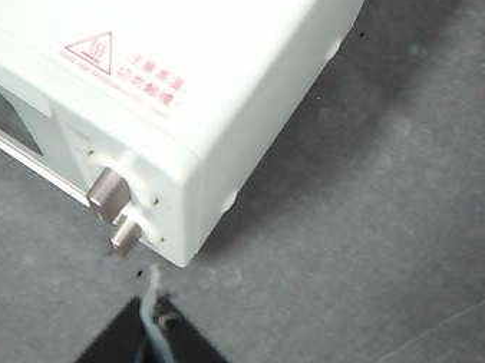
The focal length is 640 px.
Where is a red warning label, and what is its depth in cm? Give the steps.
Pixel: (93, 48)
Edge pixels: (73, 53), (111, 53)
Span in pixels = 111 - 73 = 38 px
Actual span ~ 1.4 cm
Distance from the camera = focal length * actual span / span in pixels = 640 * 1.4 / 38 = 23.6 cm
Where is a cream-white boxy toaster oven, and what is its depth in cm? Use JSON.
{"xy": [155, 0], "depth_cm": 24.8}
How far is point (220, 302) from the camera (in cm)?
41.4
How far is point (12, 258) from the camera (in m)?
0.428
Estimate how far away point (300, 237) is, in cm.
42.4
